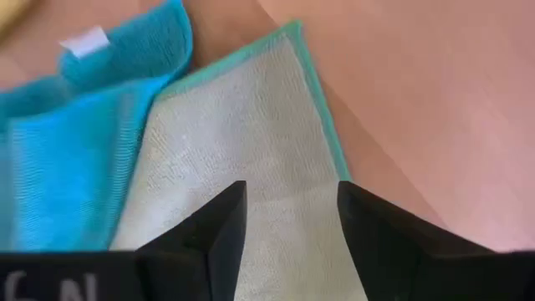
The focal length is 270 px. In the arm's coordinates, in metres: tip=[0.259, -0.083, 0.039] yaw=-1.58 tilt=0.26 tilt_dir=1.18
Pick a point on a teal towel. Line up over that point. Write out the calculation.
Teal towel: at (73, 115)
Where the gripper would land: (307, 159)
Gap right in the picture: about -0.127 m
Gap up in the picture: about 0.026 m
Picture right, in the arm's axes = (cos(yaw), sin(yaw)) = (cos(-1.58), sin(-1.58)) = (-0.009, -1.000)
Picture up, in the arm's axes = (-sin(yaw), cos(yaw)) = (1.000, -0.009)
Move = gap right * picture right + gap up * picture up = -0.127 * (-0.009, -1.000) + 0.026 * (1.000, -0.009) = (0.027, 0.127) m
Goal = tip + move = (0.259, -0.083) + (0.027, 0.127) = (0.286, 0.044) m
Distance to move = sqrt(0.027^2 + 0.127^2) = 0.130 m
Already lined up (within 0.02 m)? 0.130 >= 0.02, so no
